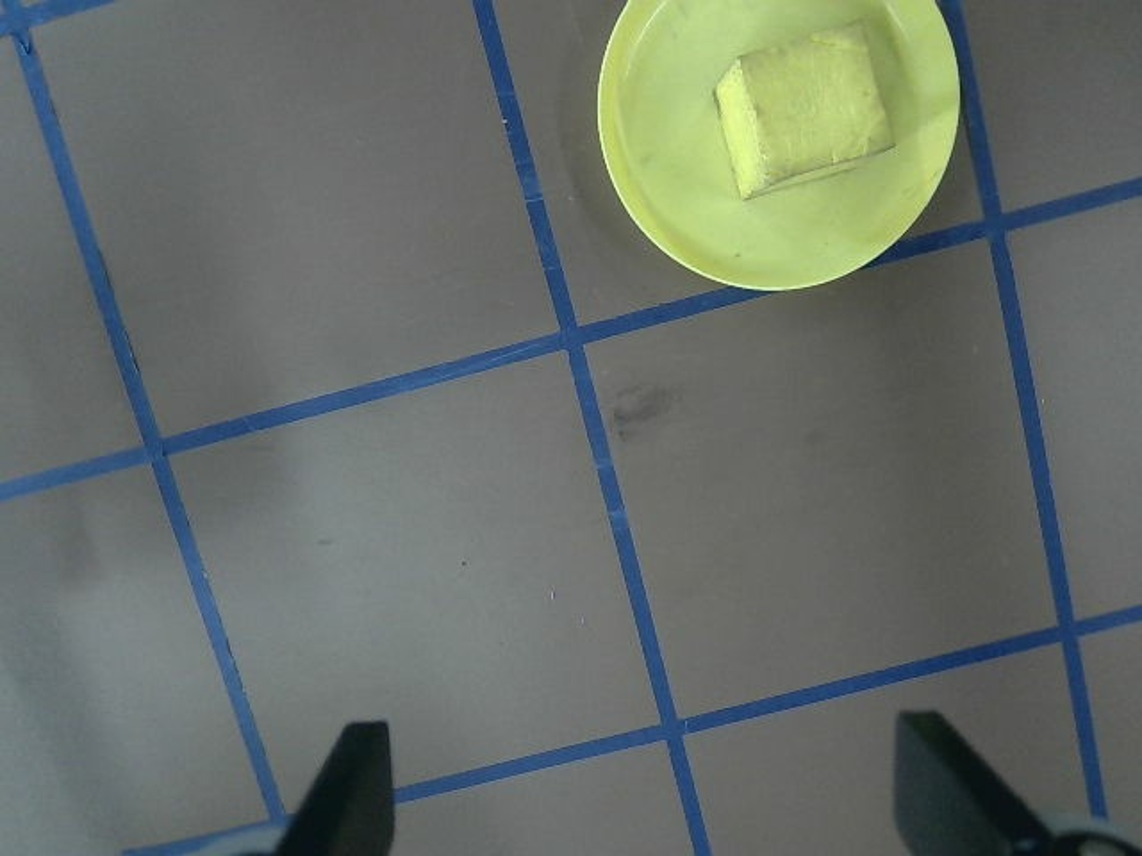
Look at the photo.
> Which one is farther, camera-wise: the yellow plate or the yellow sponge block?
The yellow plate
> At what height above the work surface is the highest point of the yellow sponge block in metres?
Approx. 0.063 m
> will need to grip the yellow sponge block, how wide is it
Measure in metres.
Approx. 0.075 m
